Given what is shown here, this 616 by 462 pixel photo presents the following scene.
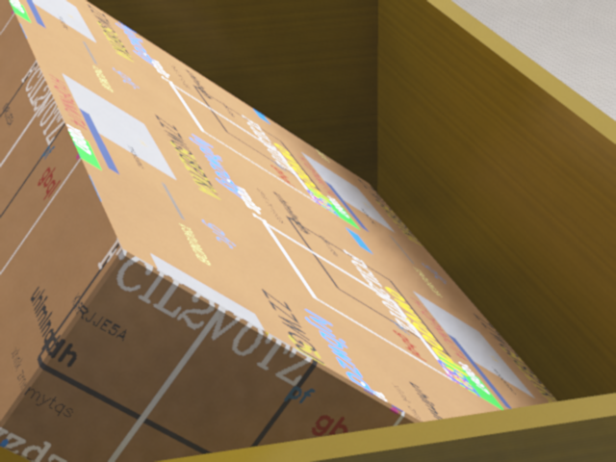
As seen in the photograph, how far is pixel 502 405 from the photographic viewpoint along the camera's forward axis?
472 millimetres

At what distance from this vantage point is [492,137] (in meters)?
0.625

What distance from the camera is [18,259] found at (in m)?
0.407

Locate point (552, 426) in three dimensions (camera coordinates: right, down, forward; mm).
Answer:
(52, 41, 365)

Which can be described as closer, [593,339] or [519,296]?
[593,339]

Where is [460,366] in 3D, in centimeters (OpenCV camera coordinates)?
(4.3, 3.8, 48.3)

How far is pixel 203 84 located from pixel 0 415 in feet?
0.999

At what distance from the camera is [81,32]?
57.5cm

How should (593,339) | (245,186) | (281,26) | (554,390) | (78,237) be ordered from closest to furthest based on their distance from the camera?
(78,237) < (245,186) < (593,339) < (554,390) < (281,26)

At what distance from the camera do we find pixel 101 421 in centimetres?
37.0

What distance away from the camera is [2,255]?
418 millimetres

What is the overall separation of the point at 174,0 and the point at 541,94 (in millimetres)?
199

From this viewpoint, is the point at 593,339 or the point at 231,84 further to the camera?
the point at 231,84

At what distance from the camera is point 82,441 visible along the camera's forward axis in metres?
0.370

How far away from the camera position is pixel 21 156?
44.6 centimetres

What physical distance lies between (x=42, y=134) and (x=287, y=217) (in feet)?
0.325

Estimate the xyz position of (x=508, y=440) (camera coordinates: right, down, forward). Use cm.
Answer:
(4.2, 4.4, 36.3)

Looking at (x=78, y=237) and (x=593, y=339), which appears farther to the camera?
(x=593, y=339)

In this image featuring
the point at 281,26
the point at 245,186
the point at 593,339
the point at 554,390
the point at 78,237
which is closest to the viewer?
the point at 78,237

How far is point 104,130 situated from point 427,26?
25.3cm

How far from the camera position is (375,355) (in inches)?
16.68

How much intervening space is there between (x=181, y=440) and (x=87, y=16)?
0.892 feet

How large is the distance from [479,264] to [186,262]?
286mm
